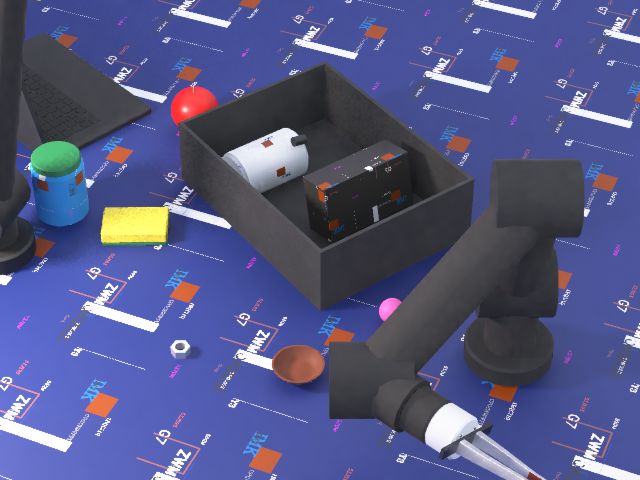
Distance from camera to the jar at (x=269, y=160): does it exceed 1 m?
yes
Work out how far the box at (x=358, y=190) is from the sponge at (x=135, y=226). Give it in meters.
approximately 0.36 m
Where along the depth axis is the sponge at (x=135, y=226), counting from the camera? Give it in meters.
approximately 2.63 m
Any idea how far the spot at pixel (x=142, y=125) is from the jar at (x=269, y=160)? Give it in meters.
approximately 0.31 m
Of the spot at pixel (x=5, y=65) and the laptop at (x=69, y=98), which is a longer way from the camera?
the laptop at (x=69, y=98)
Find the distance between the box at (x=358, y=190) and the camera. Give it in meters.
approximately 2.61 m
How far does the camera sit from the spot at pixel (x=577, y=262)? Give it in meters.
approximately 2.60 m
